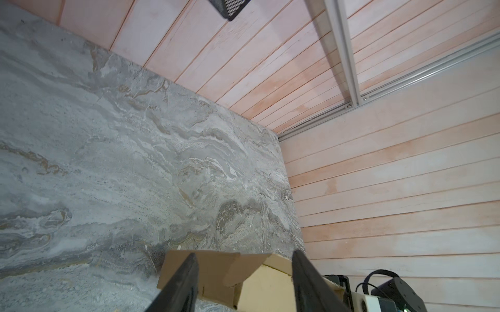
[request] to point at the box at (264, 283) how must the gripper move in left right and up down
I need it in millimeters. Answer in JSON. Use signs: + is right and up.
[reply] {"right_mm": 27, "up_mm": -141}
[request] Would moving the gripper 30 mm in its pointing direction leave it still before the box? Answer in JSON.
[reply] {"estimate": true}
